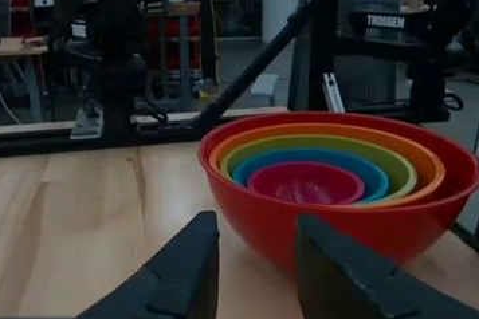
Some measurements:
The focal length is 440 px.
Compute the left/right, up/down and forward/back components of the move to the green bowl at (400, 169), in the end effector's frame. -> Right by 15.9 cm, down by 9.9 cm, forward by 29.9 cm.
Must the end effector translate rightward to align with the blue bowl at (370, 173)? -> Yes.
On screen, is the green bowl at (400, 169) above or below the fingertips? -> Above.
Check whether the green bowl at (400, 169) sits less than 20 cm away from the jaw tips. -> No.
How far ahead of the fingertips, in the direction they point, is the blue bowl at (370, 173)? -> Roughly 31.6 cm.
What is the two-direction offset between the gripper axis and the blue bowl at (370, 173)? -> Right by 13.7 cm, down by 11.0 cm.
